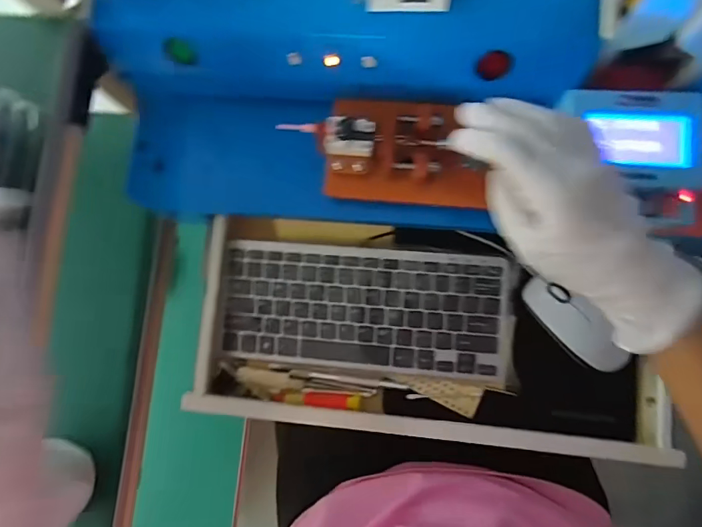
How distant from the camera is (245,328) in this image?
18.16 inches

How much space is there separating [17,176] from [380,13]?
288mm

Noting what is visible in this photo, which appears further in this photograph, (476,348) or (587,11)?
(476,348)

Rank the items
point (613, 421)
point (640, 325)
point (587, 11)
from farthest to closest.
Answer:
1. point (613, 421)
2. point (587, 11)
3. point (640, 325)

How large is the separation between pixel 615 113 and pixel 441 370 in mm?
264

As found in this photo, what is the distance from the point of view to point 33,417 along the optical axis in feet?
0.64

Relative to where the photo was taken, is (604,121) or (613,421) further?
(613,421)

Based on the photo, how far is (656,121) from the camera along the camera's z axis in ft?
1.11

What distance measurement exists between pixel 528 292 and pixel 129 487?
0.47m

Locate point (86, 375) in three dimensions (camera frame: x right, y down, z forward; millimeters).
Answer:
(-289, 122, 498)

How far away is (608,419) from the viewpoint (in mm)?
425

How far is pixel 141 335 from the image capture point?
49.7cm

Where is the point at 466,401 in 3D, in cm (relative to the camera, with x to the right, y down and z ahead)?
(11.1, 13.2, 43.7)

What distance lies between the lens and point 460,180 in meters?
0.37

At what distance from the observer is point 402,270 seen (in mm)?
443

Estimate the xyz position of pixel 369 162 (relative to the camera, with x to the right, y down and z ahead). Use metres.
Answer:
(0.016, -0.084, 0.374)

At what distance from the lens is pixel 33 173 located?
331 mm

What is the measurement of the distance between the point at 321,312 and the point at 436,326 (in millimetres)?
113

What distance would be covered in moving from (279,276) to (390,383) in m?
0.15

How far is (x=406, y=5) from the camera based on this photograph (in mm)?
326

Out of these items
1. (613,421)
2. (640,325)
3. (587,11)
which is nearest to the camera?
(640,325)

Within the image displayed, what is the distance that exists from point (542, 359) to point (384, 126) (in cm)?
26.8

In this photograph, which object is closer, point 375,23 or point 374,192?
point 375,23
